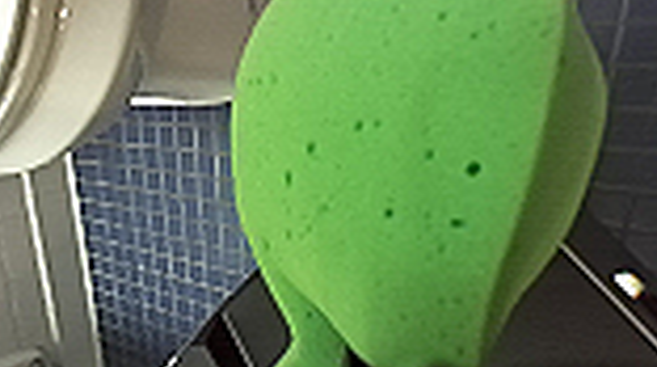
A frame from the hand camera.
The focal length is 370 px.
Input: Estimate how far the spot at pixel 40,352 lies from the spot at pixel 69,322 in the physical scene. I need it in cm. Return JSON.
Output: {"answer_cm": 9.1}
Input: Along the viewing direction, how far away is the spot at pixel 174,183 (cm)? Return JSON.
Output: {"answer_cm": 82.7}
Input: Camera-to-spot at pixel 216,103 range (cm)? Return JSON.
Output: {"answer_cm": 71.7}
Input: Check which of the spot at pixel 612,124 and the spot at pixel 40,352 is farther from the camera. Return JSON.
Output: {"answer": "spot at pixel 40,352"}
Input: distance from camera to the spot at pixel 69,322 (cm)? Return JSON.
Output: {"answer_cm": 100.6}
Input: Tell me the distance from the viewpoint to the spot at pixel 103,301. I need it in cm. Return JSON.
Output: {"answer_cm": 103.3}
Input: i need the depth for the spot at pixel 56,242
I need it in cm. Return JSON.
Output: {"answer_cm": 95.5}
